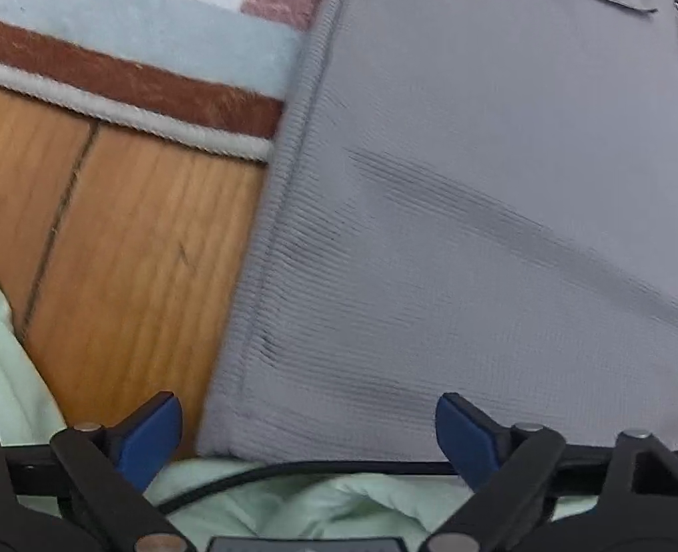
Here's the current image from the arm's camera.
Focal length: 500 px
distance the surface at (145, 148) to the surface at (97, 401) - 89 mm
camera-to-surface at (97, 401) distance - 144 mm
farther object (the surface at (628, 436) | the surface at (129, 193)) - the surface at (129, 193)
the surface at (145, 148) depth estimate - 164 mm
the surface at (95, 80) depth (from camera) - 159 mm
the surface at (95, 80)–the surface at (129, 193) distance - 48 mm
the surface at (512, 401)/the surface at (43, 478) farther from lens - the surface at (512, 401)
